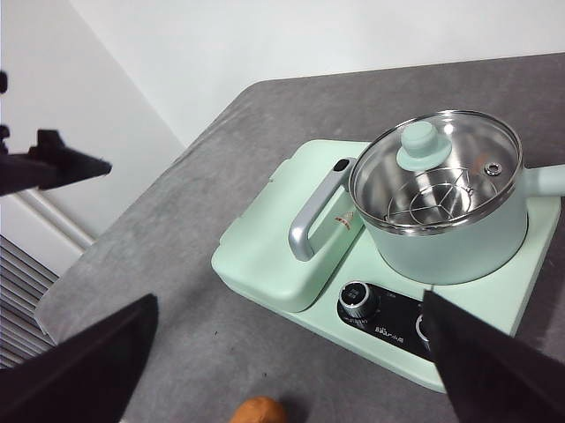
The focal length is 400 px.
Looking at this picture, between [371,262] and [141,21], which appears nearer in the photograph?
[371,262]

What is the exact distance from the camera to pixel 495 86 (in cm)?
63.6

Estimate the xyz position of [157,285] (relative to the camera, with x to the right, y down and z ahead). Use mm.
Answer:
(-225, 130, 682)

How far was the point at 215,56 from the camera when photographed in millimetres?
1120

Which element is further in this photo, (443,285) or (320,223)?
(320,223)

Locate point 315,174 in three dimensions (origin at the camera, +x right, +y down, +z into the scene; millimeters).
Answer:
(36, -50, 546)

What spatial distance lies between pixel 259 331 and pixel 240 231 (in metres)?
0.134

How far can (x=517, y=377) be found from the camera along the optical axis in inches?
3.03

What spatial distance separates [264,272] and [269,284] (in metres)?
0.020

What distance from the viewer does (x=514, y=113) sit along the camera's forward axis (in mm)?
580

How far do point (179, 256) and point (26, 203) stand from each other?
0.898m

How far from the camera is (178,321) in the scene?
1.973ft

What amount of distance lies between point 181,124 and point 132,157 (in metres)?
0.224

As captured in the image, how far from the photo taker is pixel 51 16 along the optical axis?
1.252m

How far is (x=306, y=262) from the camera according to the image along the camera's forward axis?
44.4 cm

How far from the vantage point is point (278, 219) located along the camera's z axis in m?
0.515

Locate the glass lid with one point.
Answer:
(434,168)
